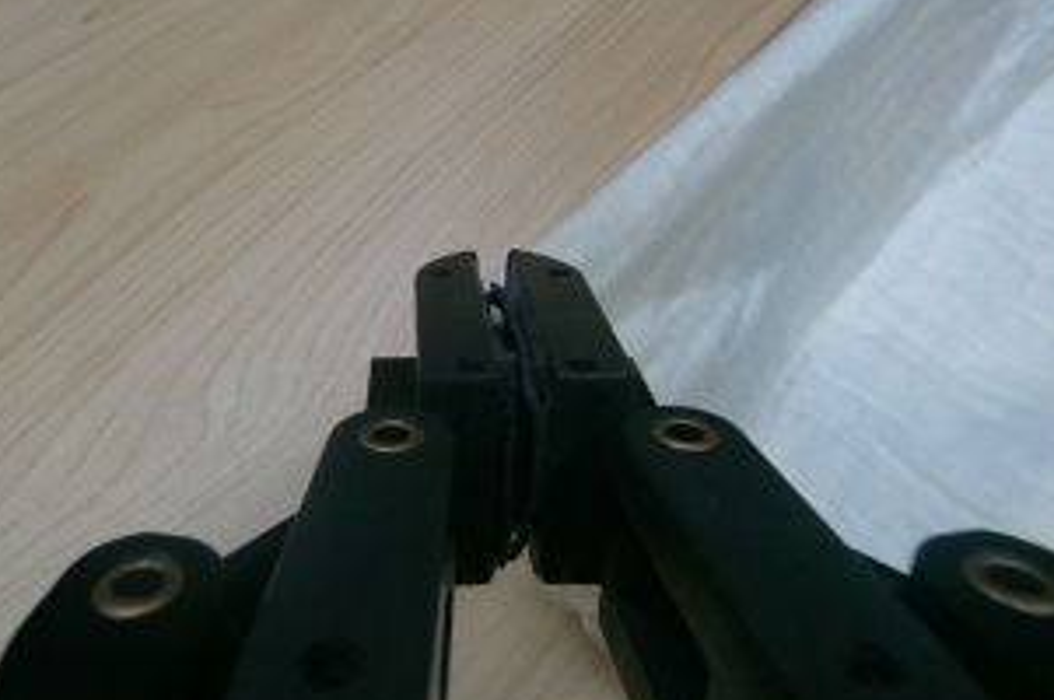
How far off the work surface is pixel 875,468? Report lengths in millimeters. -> 0mm
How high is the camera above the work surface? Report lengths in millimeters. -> 164mm
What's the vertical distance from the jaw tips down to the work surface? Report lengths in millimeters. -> 65mm
